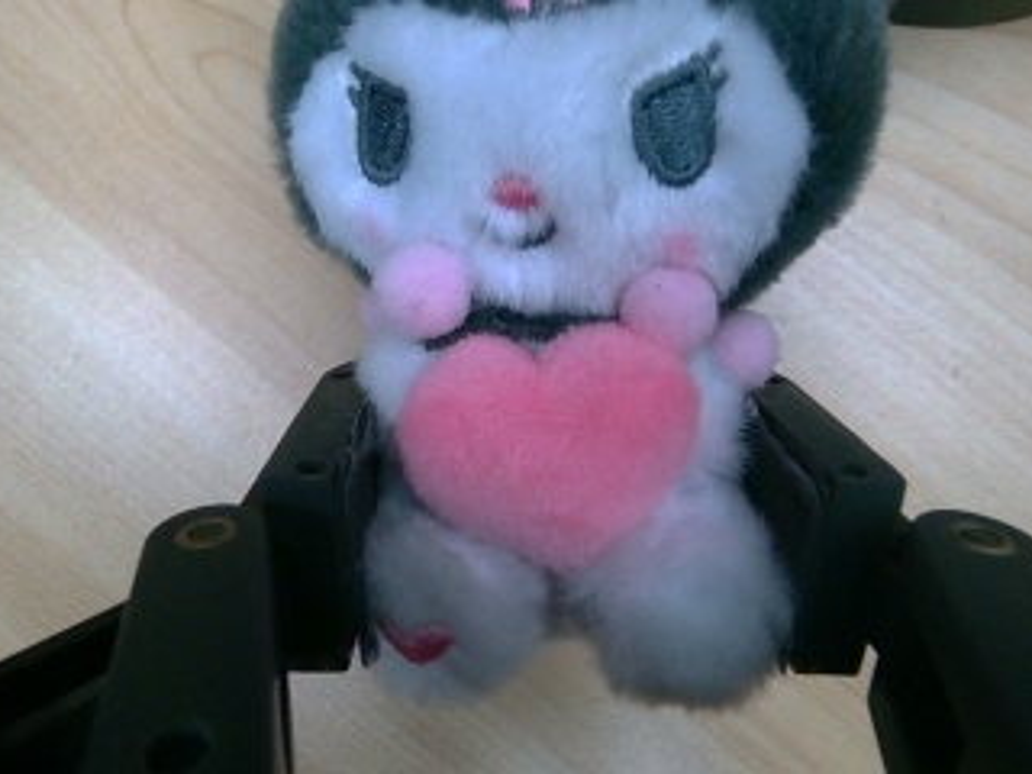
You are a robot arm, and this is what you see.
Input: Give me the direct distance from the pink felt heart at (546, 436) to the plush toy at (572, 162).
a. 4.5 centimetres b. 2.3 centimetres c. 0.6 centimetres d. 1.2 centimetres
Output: b
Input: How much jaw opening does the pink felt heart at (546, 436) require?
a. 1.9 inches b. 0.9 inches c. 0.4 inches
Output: b
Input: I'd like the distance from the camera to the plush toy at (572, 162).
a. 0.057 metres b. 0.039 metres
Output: a
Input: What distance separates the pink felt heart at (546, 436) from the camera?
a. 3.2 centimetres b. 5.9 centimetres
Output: b
